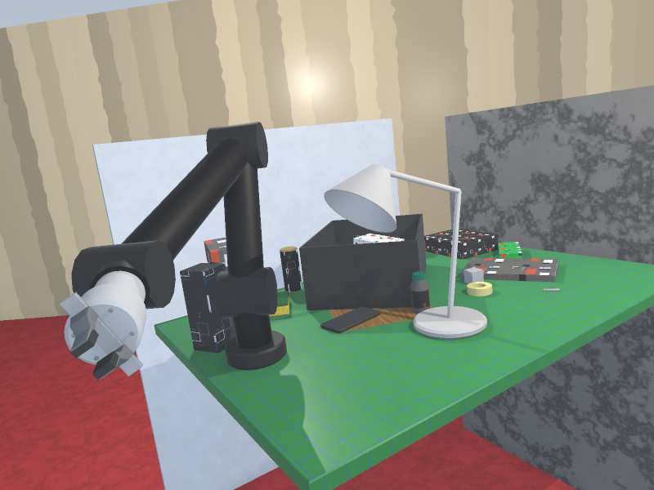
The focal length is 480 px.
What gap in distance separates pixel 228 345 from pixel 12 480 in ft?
5.838

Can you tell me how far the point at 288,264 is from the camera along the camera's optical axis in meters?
1.399

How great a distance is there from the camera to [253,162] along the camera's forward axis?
0.982 meters

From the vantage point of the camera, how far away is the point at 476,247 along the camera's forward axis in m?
1.595

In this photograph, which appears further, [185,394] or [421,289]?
[185,394]

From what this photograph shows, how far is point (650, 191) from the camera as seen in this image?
4.177ft

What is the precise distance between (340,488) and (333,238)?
966 millimetres

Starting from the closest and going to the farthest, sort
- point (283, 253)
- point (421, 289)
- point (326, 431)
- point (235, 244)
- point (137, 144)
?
point (326, 431), point (235, 244), point (421, 289), point (283, 253), point (137, 144)

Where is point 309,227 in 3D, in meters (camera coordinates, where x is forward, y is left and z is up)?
(1.910, 0.071, 0.071)

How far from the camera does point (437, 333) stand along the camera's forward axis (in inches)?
38.82

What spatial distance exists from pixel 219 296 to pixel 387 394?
1.227 ft

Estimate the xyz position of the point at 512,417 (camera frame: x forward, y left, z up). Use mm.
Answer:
(1832, -717, -666)

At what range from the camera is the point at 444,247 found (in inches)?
64.68

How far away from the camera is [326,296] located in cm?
123.5

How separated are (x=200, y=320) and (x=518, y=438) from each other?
4.617 ft

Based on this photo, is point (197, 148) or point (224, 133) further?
point (197, 148)

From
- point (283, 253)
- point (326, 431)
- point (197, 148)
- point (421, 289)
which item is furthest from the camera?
point (197, 148)

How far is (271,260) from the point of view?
72.21 inches

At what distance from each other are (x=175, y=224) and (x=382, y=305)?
622 millimetres

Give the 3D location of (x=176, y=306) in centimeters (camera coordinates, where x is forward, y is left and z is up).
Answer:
(165.1, 52.1, -21.4)

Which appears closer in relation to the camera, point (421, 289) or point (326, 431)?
point (326, 431)

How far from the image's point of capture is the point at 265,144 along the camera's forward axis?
1033 mm

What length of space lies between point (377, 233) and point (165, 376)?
88.8cm
